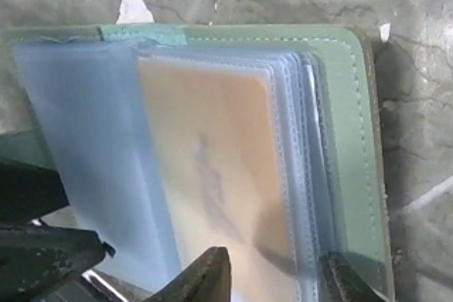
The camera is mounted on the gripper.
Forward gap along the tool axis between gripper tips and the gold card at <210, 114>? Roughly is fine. approximately 3 cm
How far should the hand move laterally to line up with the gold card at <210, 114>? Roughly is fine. 2 cm left
